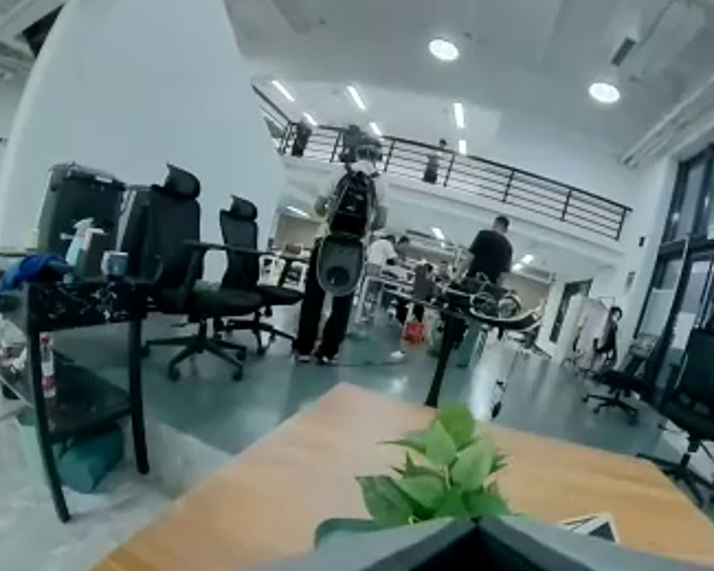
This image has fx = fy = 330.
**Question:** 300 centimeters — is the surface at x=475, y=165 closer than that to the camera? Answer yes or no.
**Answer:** no

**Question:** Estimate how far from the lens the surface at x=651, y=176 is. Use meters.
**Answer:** 4.640 meters

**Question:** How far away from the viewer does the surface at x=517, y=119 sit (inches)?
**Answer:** 243.1 inches

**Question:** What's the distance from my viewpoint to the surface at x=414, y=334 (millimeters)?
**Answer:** 4430 millimeters

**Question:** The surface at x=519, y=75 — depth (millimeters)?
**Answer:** 5360 millimeters

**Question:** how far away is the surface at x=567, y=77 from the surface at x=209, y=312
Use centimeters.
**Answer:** 646.3 centimeters

